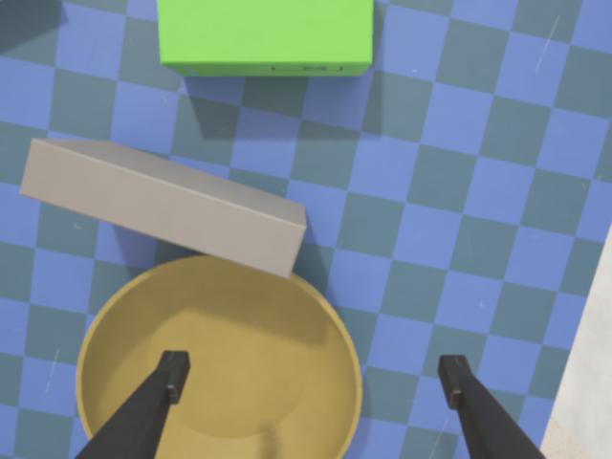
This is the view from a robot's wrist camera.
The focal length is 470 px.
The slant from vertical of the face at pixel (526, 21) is 90°.
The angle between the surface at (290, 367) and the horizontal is 0°.
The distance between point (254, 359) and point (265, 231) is 0.102 m.
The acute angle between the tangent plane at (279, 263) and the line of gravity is 90°.
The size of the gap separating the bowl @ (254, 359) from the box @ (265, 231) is 0.006 m.
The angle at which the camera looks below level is 80°.
